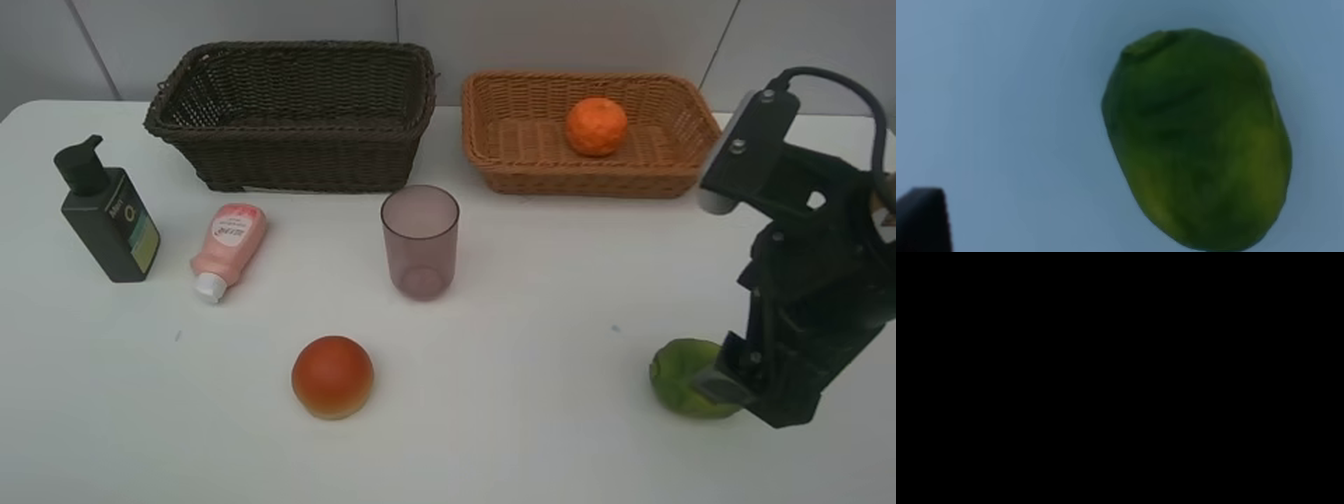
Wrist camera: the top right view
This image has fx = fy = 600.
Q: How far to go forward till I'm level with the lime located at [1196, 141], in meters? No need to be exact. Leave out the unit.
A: 0.08
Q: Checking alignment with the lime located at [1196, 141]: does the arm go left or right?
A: right
